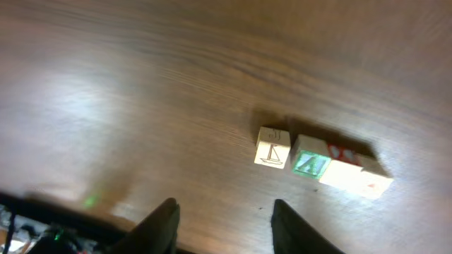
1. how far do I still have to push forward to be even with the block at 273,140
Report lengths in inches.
Approx. 5.1 in.
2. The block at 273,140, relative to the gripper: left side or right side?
Confirmed: right.
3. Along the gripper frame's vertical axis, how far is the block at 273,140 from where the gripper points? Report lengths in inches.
Move 1.4 in down.
